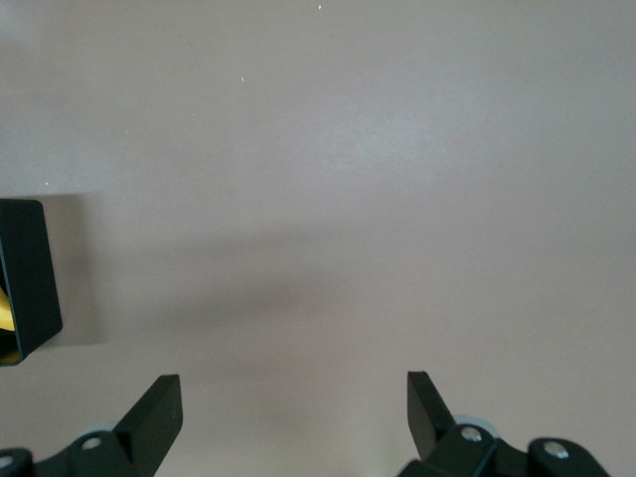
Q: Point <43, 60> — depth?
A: approximately 57.7 centimeters
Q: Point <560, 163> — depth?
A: approximately 58.4 centimeters
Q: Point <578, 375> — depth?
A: approximately 63.6 centimeters
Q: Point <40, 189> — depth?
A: approximately 60.6 centimeters
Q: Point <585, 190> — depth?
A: approximately 58.9 centimeters
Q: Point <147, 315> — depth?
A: approximately 63.6 centimeters
